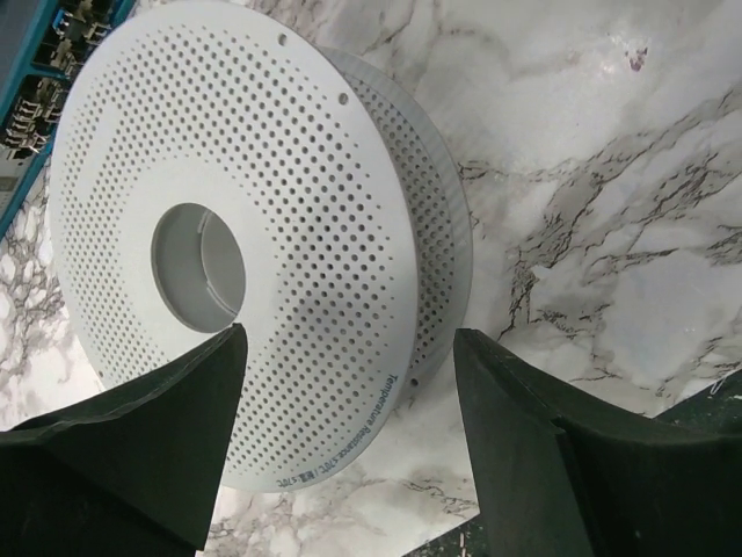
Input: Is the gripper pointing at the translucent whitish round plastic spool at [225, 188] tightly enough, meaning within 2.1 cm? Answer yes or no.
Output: No.
